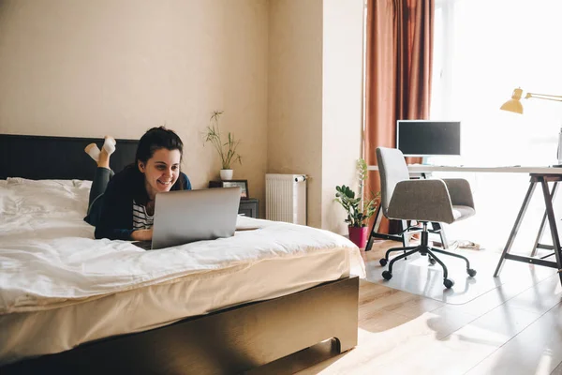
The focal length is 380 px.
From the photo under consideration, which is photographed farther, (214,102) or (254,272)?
(214,102)

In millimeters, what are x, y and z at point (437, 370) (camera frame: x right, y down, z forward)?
(581, 678, 1413)

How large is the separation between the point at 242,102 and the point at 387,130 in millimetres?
1560

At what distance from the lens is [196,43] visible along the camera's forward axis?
11.7 feet

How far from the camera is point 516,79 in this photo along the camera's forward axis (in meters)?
3.52

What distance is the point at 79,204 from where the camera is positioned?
2326 millimetres

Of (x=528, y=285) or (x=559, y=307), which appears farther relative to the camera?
(x=528, y=285)

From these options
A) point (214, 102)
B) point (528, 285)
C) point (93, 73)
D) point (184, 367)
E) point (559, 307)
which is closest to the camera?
point (184, 367)

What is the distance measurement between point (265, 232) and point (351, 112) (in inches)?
101

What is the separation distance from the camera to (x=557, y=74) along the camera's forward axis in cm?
326

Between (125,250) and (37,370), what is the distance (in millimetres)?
439

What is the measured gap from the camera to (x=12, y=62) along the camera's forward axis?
8.84 feet

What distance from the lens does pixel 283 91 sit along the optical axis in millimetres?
3938

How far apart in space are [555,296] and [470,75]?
7.97 ft

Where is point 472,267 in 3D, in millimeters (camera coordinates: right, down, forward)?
(1448, 605, 2883)

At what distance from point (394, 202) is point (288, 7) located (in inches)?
94.1

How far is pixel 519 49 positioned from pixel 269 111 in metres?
2.44

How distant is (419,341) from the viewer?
5.44 feet

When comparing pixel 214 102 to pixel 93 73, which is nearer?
pixel 93 73

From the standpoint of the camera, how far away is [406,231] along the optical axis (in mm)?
3064

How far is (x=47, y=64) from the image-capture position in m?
2.83

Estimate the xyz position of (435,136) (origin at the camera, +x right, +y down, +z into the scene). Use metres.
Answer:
(1.44, -0.48, 3.57)

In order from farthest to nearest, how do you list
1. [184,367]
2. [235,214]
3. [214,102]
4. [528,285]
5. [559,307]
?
[214,102], [528,285], [559,307], [235,214], [184,367]
